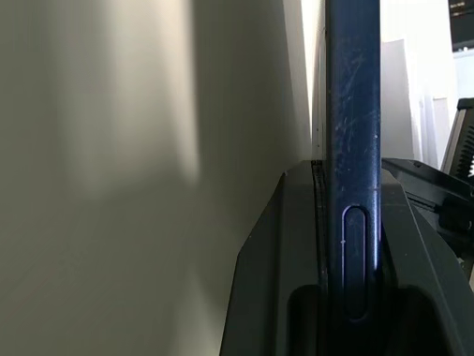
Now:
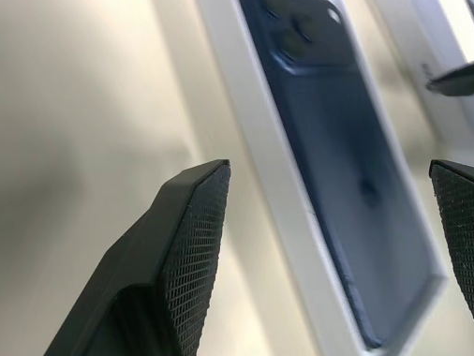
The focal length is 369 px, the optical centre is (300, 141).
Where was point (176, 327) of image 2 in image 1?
on the gripper
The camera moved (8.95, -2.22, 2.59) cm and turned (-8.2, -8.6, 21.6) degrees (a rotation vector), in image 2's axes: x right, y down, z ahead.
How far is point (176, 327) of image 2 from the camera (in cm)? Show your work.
Match in image 1: it moves with the camera, so can't triangulate
Depth ≈ 6.2 cm
